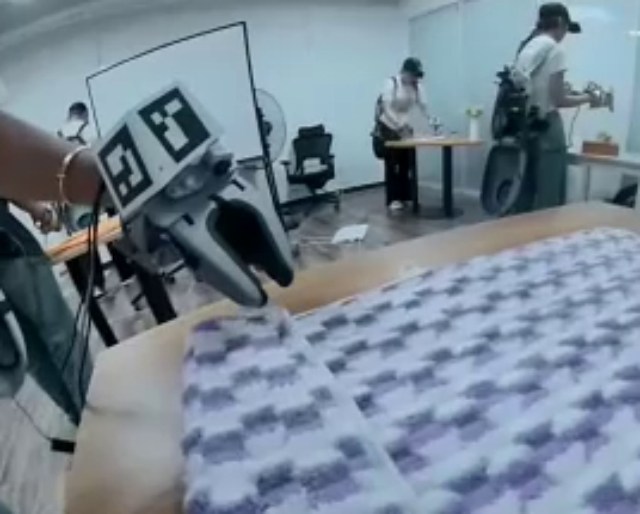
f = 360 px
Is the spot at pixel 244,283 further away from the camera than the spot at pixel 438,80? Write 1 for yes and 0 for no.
0
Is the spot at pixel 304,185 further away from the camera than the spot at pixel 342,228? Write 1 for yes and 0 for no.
1
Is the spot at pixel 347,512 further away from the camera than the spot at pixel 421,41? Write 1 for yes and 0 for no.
0
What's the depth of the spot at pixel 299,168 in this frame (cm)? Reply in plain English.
Seen from the camera, the spot at pixel 299,168 lies at a depth of 509 centimeters.
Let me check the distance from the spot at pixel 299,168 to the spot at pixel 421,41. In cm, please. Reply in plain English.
The straight-line distance between the spot at pixel 299,168 and the spot at pixel 421,41 is 247 centimeters.
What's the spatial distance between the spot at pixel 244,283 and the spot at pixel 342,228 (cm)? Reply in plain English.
From the spot at pixel 244,283 to the spot at pixel 342,228 it is 361 centimeters.
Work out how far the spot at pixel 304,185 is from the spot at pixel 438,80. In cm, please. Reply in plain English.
Between the spot at pixel 304,185 and the spot at pixel 438,80, the distance is 227 centimeters.
